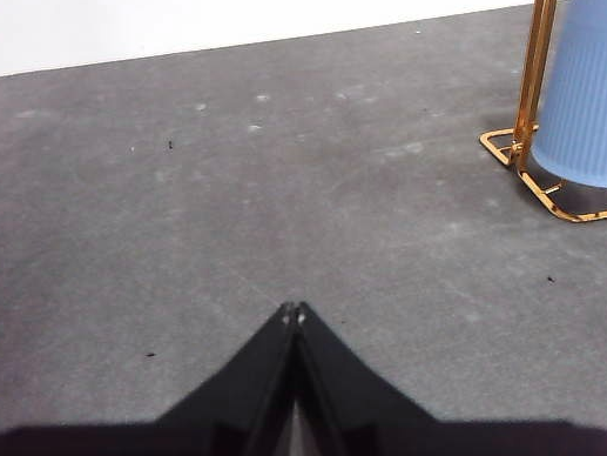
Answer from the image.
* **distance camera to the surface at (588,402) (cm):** 23.3
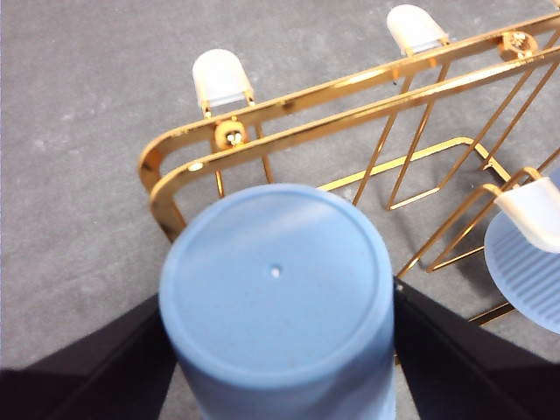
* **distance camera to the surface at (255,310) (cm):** 8.7
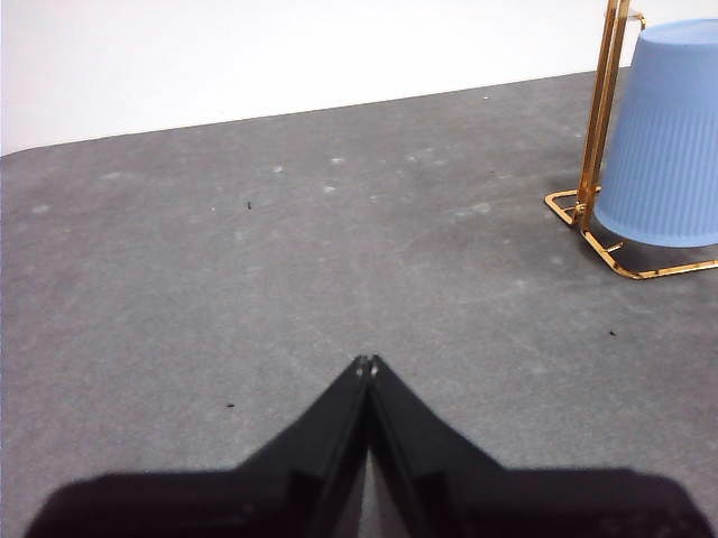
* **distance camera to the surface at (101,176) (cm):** 56.3
